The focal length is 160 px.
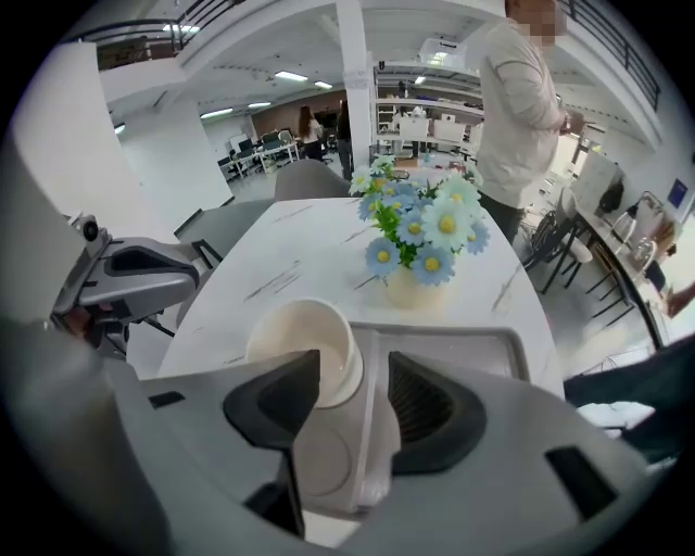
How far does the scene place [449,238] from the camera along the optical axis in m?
0.102

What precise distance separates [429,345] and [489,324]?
11.2 centimetres

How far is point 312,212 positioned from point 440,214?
1.336 ft

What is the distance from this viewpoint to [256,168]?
17.010ft

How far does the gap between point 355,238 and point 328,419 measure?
1.038 feet

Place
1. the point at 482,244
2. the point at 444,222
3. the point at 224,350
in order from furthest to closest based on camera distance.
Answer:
1. the point at 224,350
2. the point at 482,244
3. the point at 444,222

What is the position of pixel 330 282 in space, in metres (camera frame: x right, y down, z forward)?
(-0.037, 0.016, 0.280)

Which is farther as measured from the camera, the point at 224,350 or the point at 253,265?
the point at 253,265

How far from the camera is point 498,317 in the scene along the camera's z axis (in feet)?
0.669

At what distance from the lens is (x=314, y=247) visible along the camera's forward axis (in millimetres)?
344

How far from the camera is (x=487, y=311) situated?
0.214 metres

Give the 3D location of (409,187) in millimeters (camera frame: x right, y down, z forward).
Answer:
(66, -99, 169)

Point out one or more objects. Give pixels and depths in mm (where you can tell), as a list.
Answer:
- tray (478, 350): 170 mm
- cup (304, 343)

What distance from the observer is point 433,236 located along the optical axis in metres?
0.105

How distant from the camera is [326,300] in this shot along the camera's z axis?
0.849ft

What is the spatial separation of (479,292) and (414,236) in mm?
200

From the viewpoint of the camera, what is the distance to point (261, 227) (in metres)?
0.426

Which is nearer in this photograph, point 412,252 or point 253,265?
point 412,252
